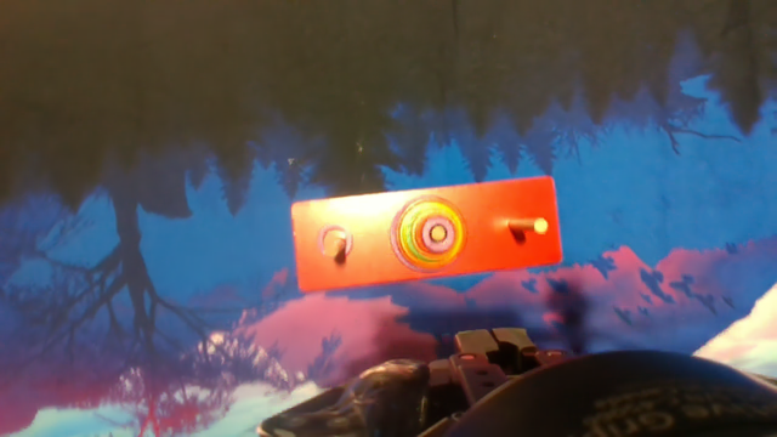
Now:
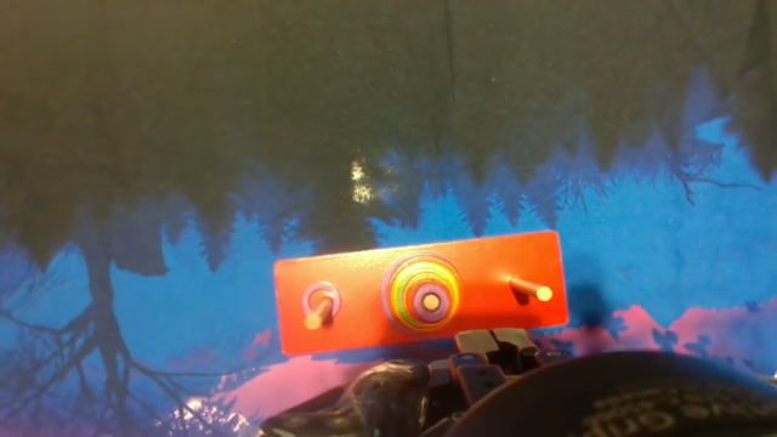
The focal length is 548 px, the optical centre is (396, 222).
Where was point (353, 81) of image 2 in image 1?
[364, 37]
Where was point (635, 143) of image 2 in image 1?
[625, 97]
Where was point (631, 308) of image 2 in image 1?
[620, 249]
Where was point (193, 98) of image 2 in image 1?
[213, 52]
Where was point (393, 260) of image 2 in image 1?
[402, 202]
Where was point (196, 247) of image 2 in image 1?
[217, 191]
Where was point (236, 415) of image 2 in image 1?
[255, 347]
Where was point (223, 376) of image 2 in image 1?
[244, 311]
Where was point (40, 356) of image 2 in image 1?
[72, 293]
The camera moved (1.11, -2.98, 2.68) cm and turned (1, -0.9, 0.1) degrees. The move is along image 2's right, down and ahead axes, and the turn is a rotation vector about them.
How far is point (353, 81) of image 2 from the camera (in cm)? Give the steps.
In image 1: (364, 37)
Lens distortion: small
Without the rotation = (364, 37) rotated by (-1, 0.9, -0.1) degrees = (372, 48)
Shift in y = 48 - 81 = -33 px
Pixels from centre = 48 - 222 = -174 px
Depth = (focal length * move down - pixels from centre * move ahead) / shift = (548 * (-2.98) - (-174) * 2.68) / (-33) = (-1633.04 - (-466.32)) / (-33) = -1166.72 / (-33) = 35.4 cm
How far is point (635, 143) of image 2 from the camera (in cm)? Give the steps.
In image 1: (625, 97)
Lens distortion: small
Without the rotation = (625, 97) rotated by (-1, 0.9, -0.1) degrees = (634, 106)
Shift in y = 106 - 143 = -37 px
Pixels from centre = 106 - 222 = -116 px
Depth = (focal length * move down - pixels from centre * move ahead) / shift = (548 * (-2.98) - (-116) * 2.68) / (-37) = (-1633.04 - (-310.88)) / (-37) = -1322.16 / (-37) = 35.7 cm
